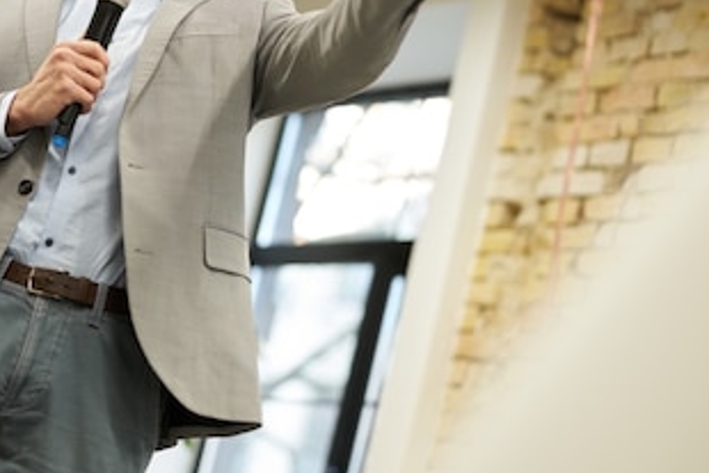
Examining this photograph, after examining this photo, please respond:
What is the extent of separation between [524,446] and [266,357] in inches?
226

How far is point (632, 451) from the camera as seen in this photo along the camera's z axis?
1.18 ft

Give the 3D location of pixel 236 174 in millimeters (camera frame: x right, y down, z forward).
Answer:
(-102, -53, 1518)

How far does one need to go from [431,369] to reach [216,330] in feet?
11.2

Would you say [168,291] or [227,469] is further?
[227,469]

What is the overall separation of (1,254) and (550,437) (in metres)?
1.13

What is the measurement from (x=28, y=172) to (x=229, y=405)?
0.87ft

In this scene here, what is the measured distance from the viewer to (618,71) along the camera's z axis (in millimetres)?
4817

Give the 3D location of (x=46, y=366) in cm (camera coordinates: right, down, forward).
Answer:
(-24, 10, 138)

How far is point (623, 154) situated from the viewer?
15.4ft

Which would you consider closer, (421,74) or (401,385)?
(401,385)

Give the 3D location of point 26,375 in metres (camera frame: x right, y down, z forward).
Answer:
(-0.26, 0.11, 1.38)

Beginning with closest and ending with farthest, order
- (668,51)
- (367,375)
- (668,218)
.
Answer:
(668,218) < (668,51) < (367,375)

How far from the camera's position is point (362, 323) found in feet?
19.1

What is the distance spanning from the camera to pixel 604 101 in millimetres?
4800

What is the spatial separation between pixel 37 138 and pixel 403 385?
133 inches

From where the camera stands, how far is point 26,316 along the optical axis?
1416 mm

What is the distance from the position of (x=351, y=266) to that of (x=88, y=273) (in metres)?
4.53

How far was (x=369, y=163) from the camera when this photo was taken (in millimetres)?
6147

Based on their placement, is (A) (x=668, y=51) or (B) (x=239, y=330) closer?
(B) (x=239, y=330)

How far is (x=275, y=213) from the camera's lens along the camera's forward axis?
20.9ft

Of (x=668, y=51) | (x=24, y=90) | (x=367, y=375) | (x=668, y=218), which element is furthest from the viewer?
(x=367, y=375)

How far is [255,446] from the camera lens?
6027 millimetres
